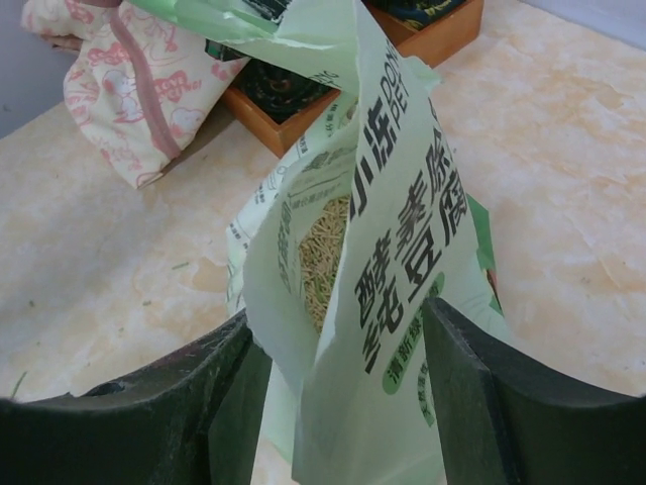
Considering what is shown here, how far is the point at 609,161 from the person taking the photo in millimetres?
356

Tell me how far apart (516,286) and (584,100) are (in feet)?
0.70

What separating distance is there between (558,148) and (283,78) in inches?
9.93

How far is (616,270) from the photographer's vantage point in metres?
0.31

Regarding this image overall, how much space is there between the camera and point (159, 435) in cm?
6.3

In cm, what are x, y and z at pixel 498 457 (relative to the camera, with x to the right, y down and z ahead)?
(2.9, 3.6, 7.0)

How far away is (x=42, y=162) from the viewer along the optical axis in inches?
19.05

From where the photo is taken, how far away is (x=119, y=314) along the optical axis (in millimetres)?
369

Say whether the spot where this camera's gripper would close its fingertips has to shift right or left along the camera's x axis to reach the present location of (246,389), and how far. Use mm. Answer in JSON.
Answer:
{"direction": "left", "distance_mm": 29}

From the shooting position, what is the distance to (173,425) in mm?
67

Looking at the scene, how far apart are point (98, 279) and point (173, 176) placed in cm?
11.7

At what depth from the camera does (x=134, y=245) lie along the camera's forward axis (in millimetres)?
404

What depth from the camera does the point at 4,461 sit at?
4.1 cm

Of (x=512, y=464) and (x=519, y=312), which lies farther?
(x=519, y=312)

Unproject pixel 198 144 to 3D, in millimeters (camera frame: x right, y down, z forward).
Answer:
(-125, -99, 457)

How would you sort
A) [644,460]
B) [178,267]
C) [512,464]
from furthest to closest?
[178,267] > [512,464] > [644,460]

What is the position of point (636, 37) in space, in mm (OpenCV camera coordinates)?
(331, -216, 428)

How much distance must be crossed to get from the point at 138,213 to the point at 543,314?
14.18 inches

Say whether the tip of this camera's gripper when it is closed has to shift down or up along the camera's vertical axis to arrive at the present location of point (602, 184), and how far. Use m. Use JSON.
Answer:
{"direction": "up", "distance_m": 0.071}

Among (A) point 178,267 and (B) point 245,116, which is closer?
(A) point 178,267

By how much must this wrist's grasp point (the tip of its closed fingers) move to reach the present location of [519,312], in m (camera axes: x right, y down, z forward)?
(0.133, 0.030, 0.157)

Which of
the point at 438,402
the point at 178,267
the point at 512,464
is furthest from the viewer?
the point at 178,267

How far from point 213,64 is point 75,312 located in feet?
0.78

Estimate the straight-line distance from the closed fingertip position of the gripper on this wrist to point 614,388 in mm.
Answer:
230

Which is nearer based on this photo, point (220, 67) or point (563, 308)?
point (563, 308)

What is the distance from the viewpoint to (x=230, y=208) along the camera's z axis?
405 millimetres
